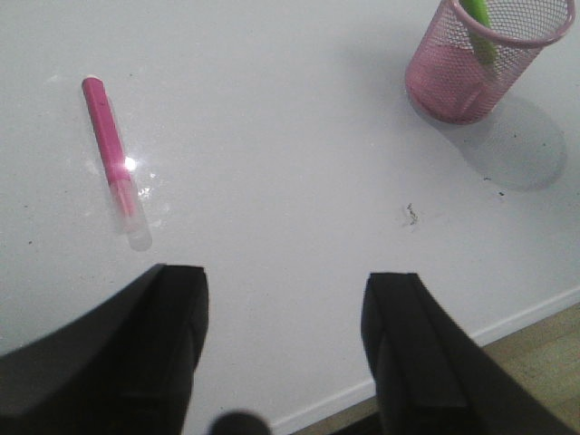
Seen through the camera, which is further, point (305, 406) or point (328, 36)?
point (328, 36)

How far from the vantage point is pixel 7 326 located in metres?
0.282

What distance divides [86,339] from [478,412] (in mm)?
67

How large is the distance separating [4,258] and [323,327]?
0.217 m

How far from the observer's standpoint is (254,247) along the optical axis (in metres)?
0.316

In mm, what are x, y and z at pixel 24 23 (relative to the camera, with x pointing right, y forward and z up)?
(-226, 379, 148)

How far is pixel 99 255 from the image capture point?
0.305 metres

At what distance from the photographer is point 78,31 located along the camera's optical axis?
380 millimetres

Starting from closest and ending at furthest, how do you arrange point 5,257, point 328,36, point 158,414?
point 158,414 → point 5,257 → point 328,36

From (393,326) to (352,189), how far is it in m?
0.253

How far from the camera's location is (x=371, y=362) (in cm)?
10.3

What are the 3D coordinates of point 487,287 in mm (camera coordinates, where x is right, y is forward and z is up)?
(140, 318, -64)

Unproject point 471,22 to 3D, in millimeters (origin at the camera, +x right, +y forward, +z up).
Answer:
(115, 284, 111)

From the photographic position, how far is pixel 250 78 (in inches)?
14.76

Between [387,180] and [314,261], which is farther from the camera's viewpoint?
[387,180]

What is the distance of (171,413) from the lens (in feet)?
0.269

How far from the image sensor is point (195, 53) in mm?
380

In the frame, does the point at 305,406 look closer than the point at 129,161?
Yes

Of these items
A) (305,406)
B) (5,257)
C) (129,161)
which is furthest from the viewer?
(129,161)

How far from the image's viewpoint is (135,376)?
8.0 cm

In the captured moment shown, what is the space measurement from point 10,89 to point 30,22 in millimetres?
70

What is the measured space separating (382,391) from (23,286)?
0.913 feet
